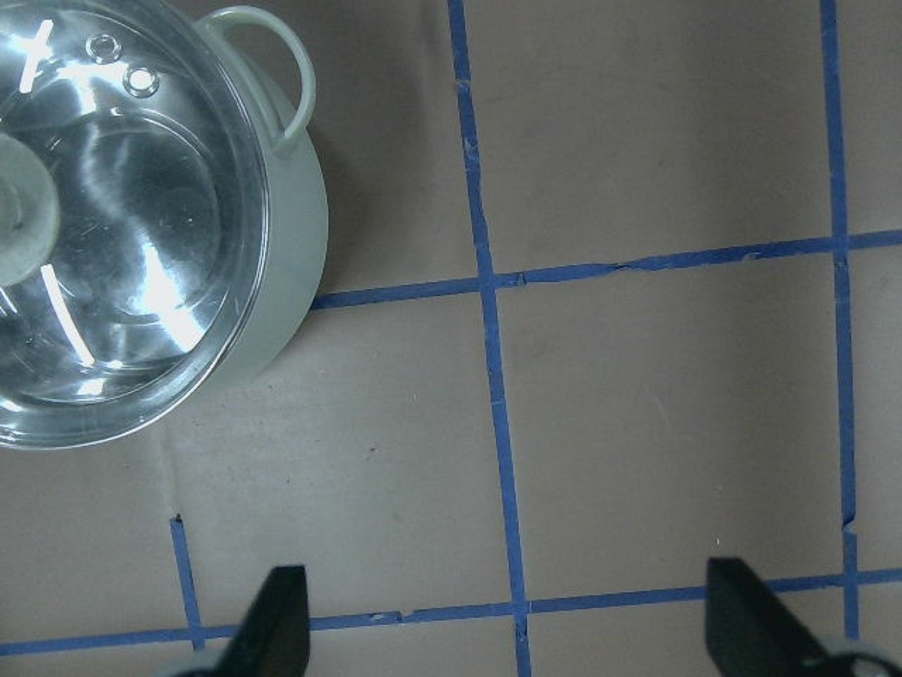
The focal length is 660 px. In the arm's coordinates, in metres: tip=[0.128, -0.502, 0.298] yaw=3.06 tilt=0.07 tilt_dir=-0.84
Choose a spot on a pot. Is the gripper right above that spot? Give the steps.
Pot: pixel (164, 215)
Where the gripper would land: (494, 392)
Gap right in the image ≈ -0.201 m
Gap up in the image ≈ 0.124 m
Image right, in the arm's axes = (cos(yaw), sin(yaw)) = (cos(3.06), sin(3.06)) = (-0.997, 0.082)
Image up, in the arm's axes = (-sin(yaw), cos(yaw)) = (-0.082, -0.997)
Move = gap right × image right + gap up × image up = -0.201 × (-0.997, 0.082) + 0.124 × (-0.082, -0.997) = (0.190, -0.140) m
Goal = tip + move = (0.128, -0.502) + (0.190, -0.140) = (0.318, -0.642) m
Length of the move = √(0.190² + (-0.140)²) = 0.236 m
Lined up (within 0.02 m)? 0.236 ≥ 0.02, so no
